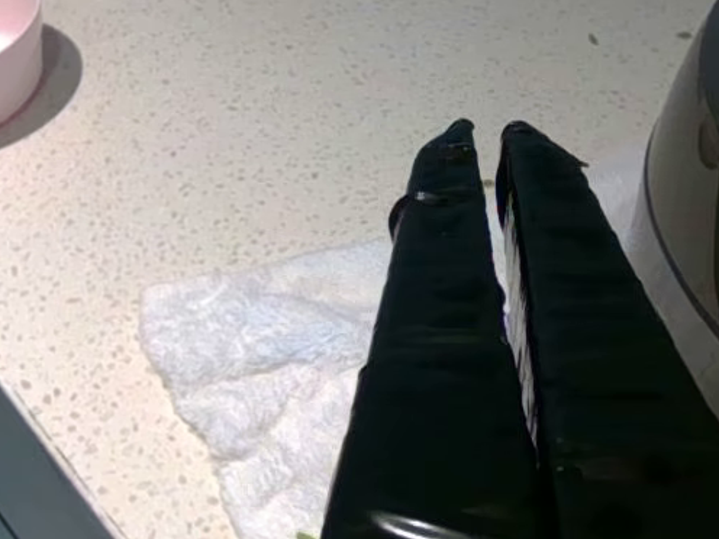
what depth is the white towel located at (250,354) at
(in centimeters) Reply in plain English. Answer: Around 35 cm.
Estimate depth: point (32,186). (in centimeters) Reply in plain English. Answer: Approximately 44 cm.
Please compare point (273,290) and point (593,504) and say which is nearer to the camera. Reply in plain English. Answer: Point (593,504) sits closer.
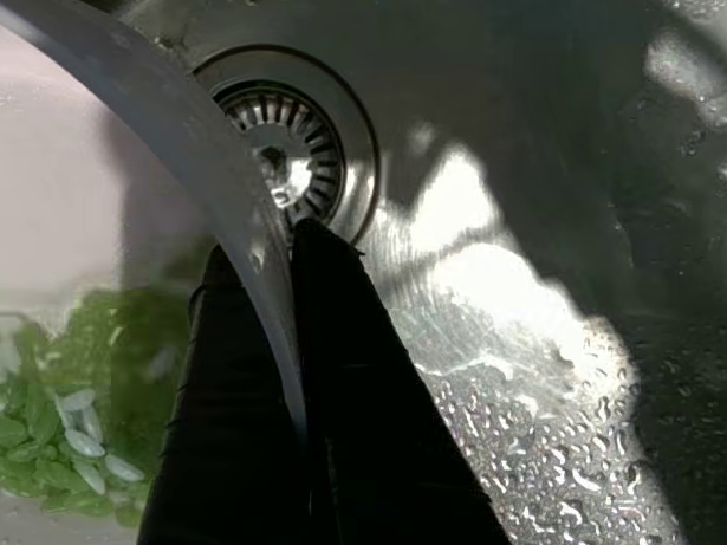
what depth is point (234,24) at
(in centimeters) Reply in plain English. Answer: Around 33 cm.
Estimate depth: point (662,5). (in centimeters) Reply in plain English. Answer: Approximately 30 cm.
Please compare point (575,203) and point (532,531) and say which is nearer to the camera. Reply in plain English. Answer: Point (575,203) sits closer.
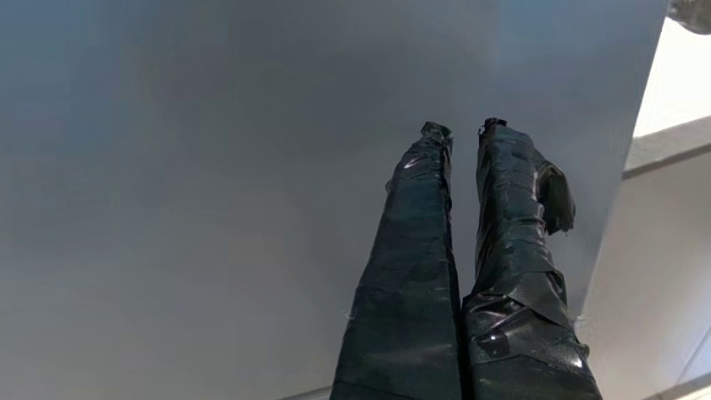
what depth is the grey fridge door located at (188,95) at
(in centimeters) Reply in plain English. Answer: Around 22 cm.
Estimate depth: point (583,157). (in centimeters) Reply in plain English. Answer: Approximately 30 cm.
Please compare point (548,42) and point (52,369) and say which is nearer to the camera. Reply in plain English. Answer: Point (548,42) sits closer.
